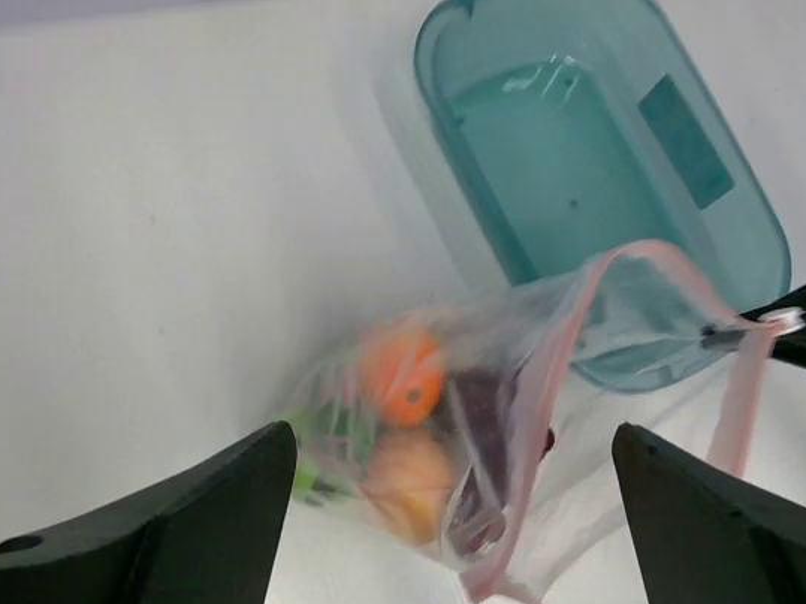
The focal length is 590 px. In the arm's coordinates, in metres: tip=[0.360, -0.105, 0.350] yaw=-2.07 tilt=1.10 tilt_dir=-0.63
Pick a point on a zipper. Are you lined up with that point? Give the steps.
Zipper: at (739, 405)
Spot straight below the gripper: (369, 469)
Offset right in the picture ≈ 0.150 m
Offset up in the picture ≈ 0.026 m
Picture right, in the arm's axes = (cos(yaw), sin(yaw)) = (cos(-2.07), sin(-2.07)) = (-0.479, -0.878)
Picture up, in the arm's axes = (-sin(yaw), cos(yaw)) = (0.878, -0.479)
Move = offset right × picture right + offset up × picture up = 0.150 × (-0.479, -0.878) + 0.026 × (0.878, -0.479) = (-0.049, -0.144) m
Target = tip + move = (0.360, -0.105) + (-0.049, -0.144) = (0.311, -0.249) m
Length of the move = √((-0.049)² + (-0.144)²) = 0.152 m
Lined up (within 0.02 m)? 0.152 ≥ 0.02, so no
